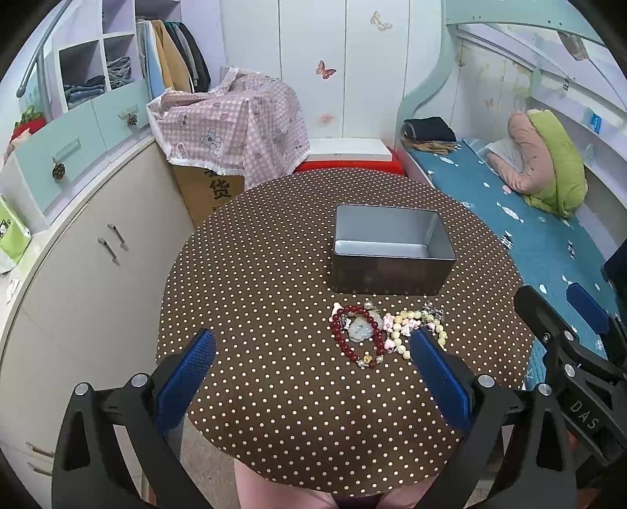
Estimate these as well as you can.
- Ranking the spot at [503, 140] and the spot at [329, 319] by distance from the camera, which comes out farther?
A. the spot at [329, 319] B. the spot at [503, 140]
- B.
- Find the depth of the spot at [373, 231].
A. 0.735 metres B. 0.343 metres
- B.
- the depth at the spot at [316, 147]?
A. 1.425 metres B. 0.342 metres C. 0.698 metres D. 2.910 metres
- A.
- Looking at this photo, what's the depth of the spot at [157, 194]?
A. 0.854 metres B. 1.748 metres
- A.
- The spot at [455, 245] and the spot at [378, 301]: which is further from the camera?
A. the spot at [455, 245] B. the spot at [378, 301]
- A.
